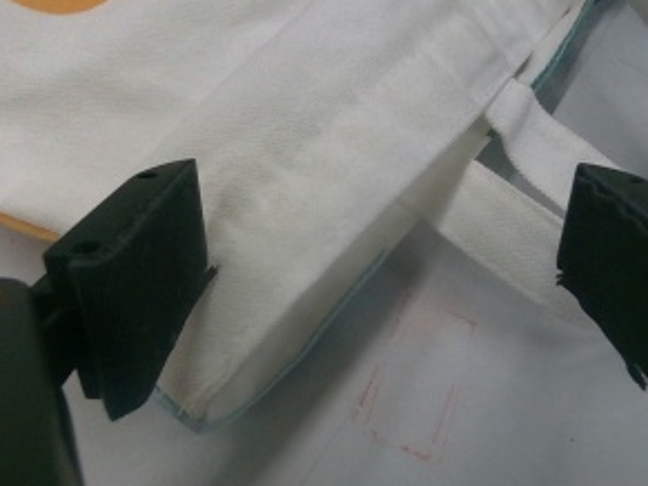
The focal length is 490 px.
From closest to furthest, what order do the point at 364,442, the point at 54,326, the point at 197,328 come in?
the point at 54,326 < the point at 197,328 < the point at 364,442

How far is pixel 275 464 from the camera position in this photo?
0.13m

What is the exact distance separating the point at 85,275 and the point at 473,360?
11.0 cm

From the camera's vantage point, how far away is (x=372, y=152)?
0.13 metres

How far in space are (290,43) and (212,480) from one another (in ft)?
0.39

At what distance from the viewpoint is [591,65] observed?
7.77 inches

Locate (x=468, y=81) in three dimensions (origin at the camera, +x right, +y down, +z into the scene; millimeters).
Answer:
(47, -52, 151)

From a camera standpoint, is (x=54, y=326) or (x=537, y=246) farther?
(x=537, y=246)

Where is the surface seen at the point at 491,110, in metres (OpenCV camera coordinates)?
(0.055, -0.043, 0.154)

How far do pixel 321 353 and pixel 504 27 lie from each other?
12.4cm

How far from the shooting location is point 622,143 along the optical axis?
0.18 meters

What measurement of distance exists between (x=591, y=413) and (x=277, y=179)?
0.368 feet

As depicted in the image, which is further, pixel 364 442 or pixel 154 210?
pixel 364 442

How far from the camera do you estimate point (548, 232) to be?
0.471 ft

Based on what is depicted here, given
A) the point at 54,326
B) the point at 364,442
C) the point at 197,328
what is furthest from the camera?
the point at 364,442

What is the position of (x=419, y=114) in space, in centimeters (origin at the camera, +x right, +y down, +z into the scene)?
(2.8, -3.8, 14.1)

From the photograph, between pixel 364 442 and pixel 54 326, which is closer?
pixel 54 326

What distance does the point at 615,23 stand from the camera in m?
0.21

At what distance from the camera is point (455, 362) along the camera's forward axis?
0.14m

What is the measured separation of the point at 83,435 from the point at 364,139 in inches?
4.21

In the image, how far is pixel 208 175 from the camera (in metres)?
0.12

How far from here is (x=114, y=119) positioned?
0.463ft

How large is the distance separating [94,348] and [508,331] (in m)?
0.12
